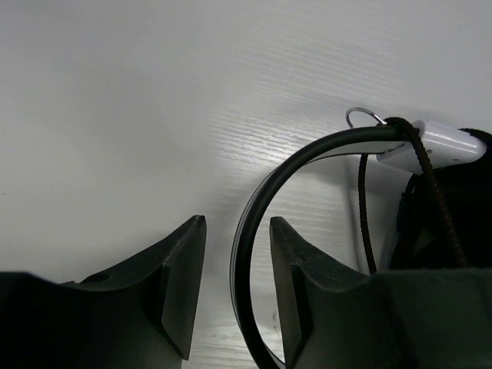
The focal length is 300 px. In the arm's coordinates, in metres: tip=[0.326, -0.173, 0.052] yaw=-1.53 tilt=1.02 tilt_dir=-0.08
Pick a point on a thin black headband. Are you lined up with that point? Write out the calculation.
Thin black headband: pixel (244, 269)
Where the gripper would land if it went straight down: (226, 222)
Error right in the picture ≈ 0.001 m
Error up in the picture ≈ -0.021 m
Picture right, in the arm's axes = (cos(yaw), sin(yaw)) = (cos(-1.53), sin(-1.53)) = (0.041, -0.999)
Picture up, in the arm's axes = (-sin(yaw), cos(yaw)) = (0.999, 0.041)
Move = error right × picture right + error up × picture up = 0.001 × (0.041, -0.999) + (-0.021) × (0.999, 0.041) = (-0.021, -0.002) m
Target = tip + move = (0.326, -0.173) + (-0.021, -0.002) = (0.305, -0.175) m
Distance to move = √((-0.021)² + (-0.002)²) = 0.021 m
Lined up (within 0.02 m)? 0.021 ≥ 0.02, so no
